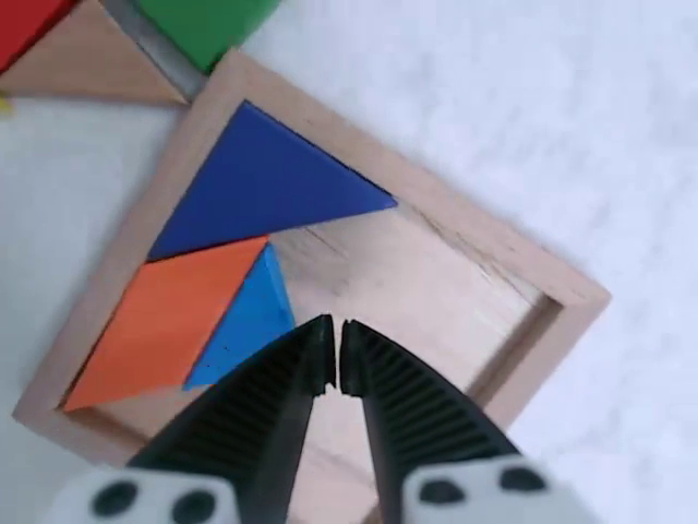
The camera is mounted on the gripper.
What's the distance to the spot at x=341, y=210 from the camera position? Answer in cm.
Looks like 12.4 centimeters.

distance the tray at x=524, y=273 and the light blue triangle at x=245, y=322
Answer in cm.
Straight line: 7.7 centimeters.

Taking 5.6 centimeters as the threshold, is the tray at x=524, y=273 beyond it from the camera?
yes

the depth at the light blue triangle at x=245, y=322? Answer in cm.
About 13.3 centimeters from the camera.

